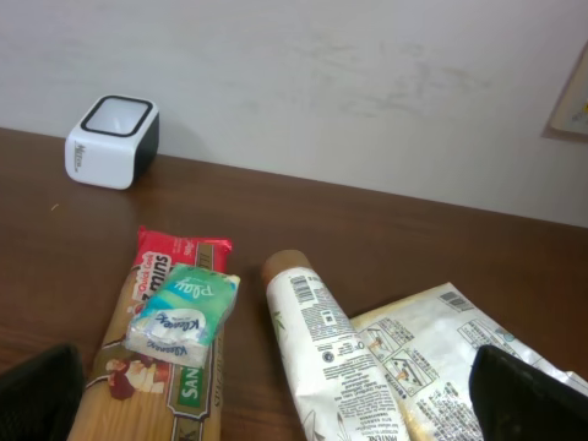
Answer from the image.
In camera coordinates, the spot at (112, 134) has a depth of 48.9 centimeters.
The segment joining the spot at (130, 395) and the spot at (112, 134) has a length of 36.1 centimeters.
Looking at the spot at (488, 143) and the spot at (130, 395), the one further back is the spot at (488, 143).
From the viewpoint of this photo, the spot at (17, 408) is 7.0 centimeters away.
